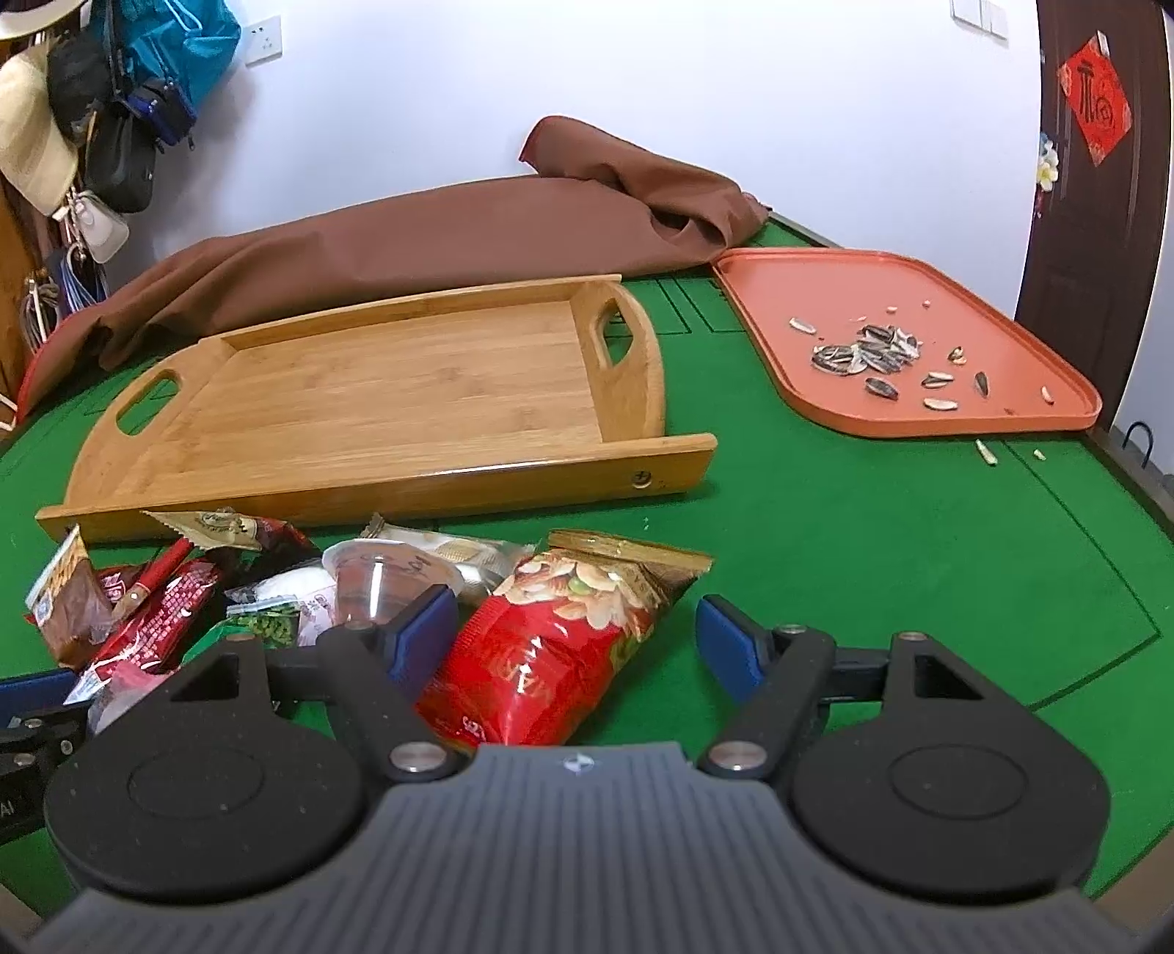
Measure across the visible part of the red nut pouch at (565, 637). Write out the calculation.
Physical size ≈ 3.5 cm
Edges: (501, 585), (612, 676)
Size in the image = √((612 - 501)² + (676 - 585)²) = 144 px
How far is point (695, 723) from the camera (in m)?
0.147
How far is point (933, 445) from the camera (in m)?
0.253
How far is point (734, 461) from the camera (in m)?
0.252
